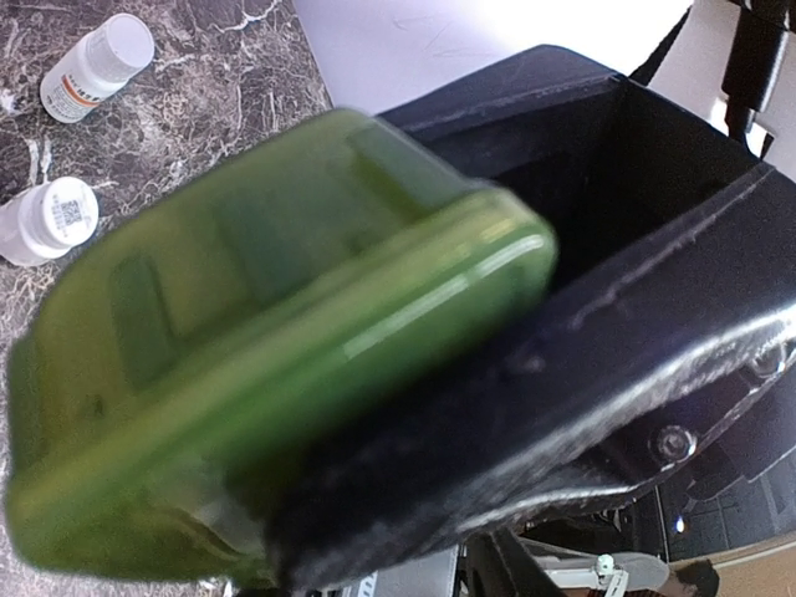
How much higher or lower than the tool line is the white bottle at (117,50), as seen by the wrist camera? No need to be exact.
5 inches up
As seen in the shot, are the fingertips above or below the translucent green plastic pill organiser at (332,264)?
below
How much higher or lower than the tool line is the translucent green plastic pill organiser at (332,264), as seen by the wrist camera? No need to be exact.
3 inches up
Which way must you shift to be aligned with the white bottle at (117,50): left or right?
left
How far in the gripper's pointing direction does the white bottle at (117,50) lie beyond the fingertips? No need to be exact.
4 inches
